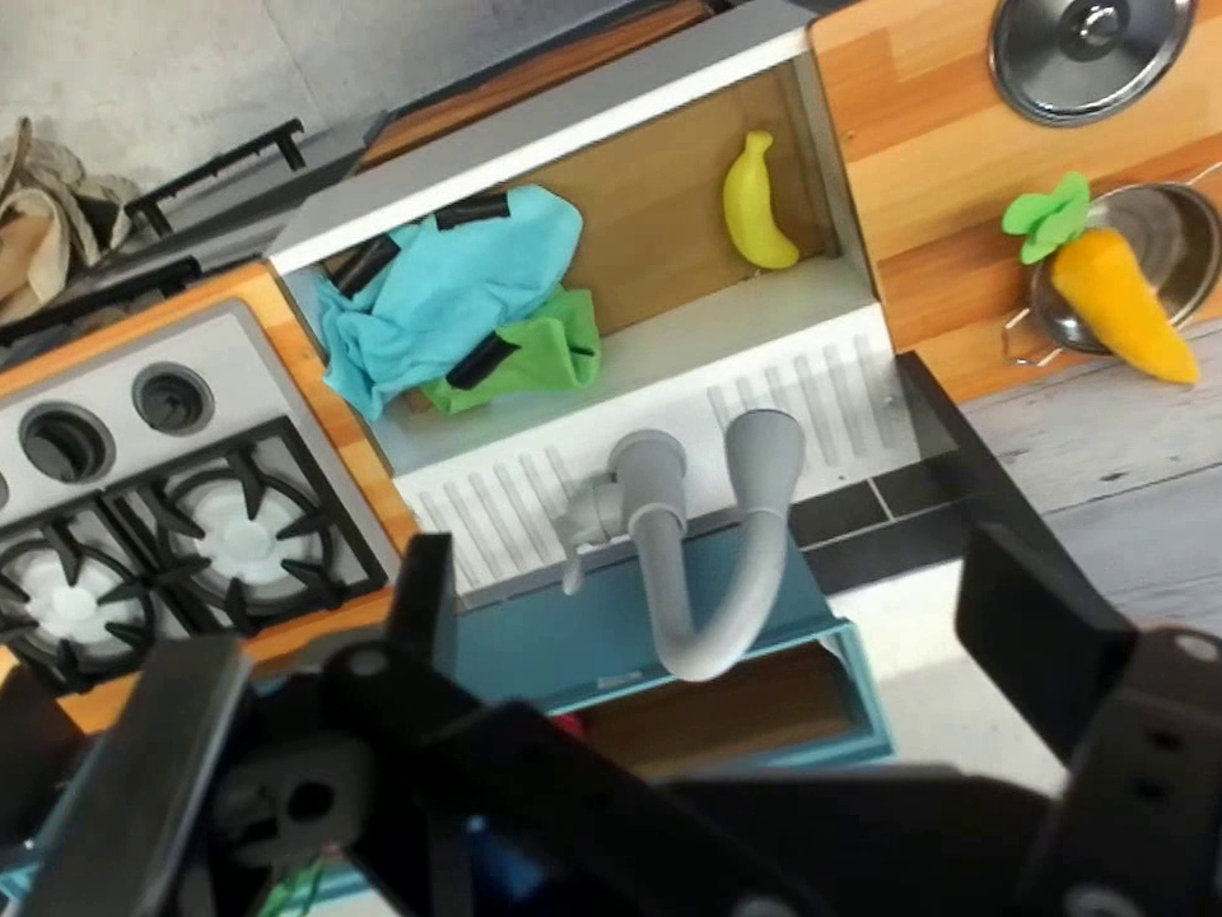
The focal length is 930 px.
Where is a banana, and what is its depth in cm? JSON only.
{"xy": [751, 212], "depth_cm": 58.3}
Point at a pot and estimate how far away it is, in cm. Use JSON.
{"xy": [1158, 228], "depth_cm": 50.1}
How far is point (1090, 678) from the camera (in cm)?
12.5
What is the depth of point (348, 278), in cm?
62.6
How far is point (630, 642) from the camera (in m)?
0.522
